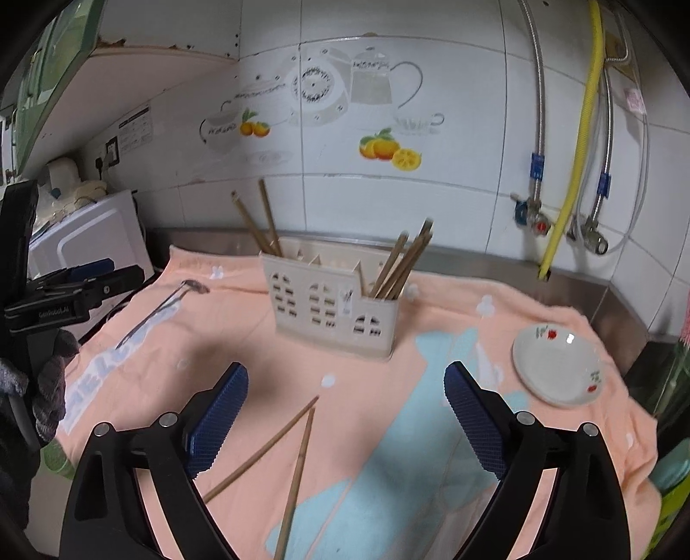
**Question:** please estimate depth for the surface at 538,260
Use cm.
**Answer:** 38.8 cm.

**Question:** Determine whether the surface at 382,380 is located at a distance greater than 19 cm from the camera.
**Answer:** Yes.

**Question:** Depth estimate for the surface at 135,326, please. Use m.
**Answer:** 0.405 m.

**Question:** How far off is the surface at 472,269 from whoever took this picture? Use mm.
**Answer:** 414 mm.

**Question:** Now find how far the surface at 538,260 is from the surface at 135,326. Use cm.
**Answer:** 77.9 cm.

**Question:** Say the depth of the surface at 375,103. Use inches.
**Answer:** 13.0 in.

